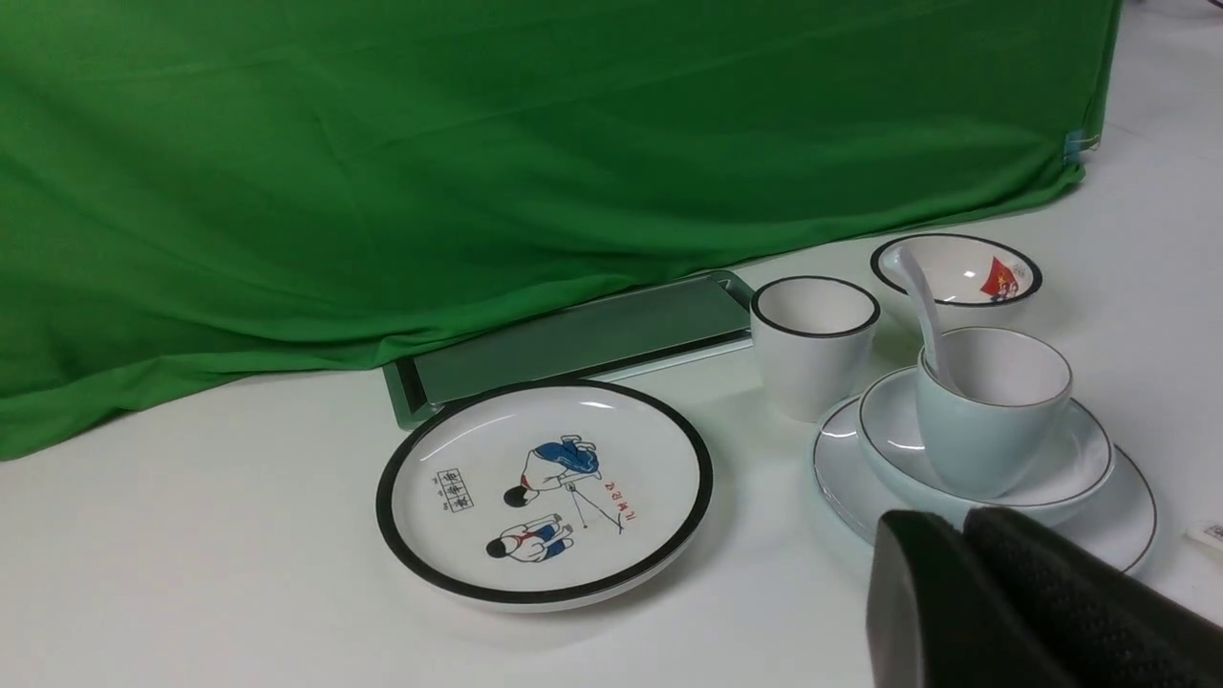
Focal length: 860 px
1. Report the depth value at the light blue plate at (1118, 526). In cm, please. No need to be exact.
46 cm.
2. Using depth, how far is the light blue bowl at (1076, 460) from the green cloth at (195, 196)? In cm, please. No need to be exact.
56 cm.
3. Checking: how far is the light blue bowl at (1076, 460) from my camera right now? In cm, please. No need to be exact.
47 cm.
